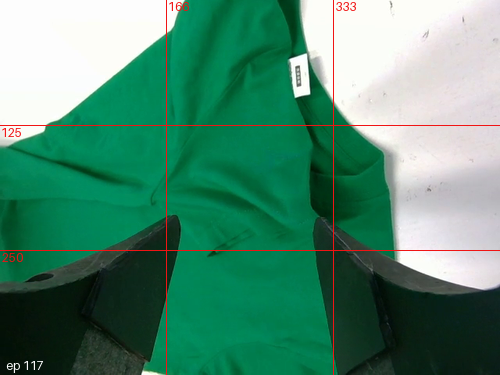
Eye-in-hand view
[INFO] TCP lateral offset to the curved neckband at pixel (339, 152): 6.6 cm right
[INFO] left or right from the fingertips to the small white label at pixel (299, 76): Right
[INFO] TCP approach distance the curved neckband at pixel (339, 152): 8.2 cm
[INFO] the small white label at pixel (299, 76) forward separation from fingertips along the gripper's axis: 12.6 cm
